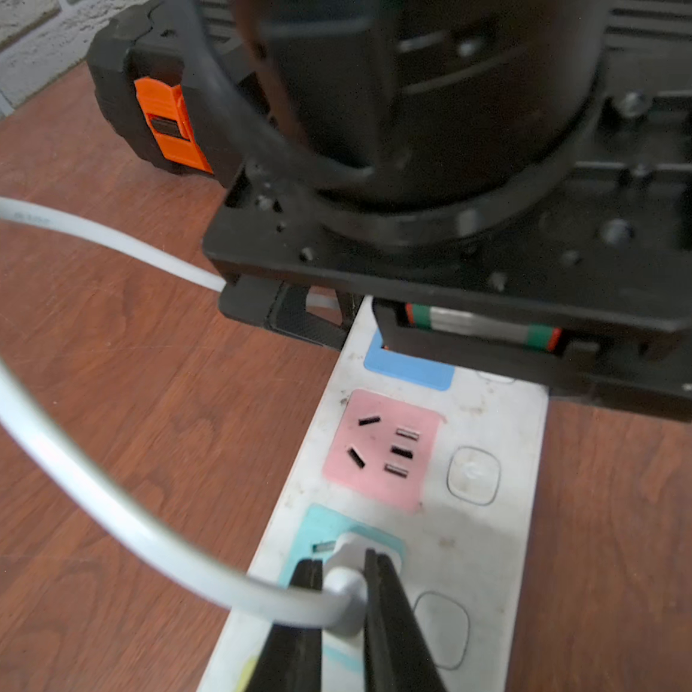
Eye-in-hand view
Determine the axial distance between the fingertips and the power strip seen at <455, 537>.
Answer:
0.9in
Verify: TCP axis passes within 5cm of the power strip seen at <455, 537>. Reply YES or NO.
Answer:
YES
